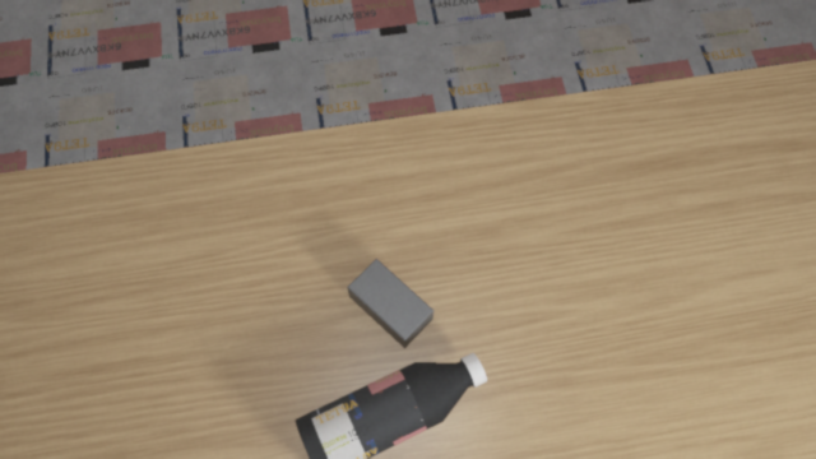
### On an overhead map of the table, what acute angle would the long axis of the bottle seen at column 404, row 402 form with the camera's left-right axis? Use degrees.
26

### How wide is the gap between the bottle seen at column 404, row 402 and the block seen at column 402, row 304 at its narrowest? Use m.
0.023

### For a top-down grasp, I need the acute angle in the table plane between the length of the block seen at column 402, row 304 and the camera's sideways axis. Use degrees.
43

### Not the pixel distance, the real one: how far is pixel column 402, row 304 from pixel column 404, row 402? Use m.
0.102

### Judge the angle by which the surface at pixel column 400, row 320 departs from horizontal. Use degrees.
0

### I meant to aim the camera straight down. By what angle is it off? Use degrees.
22

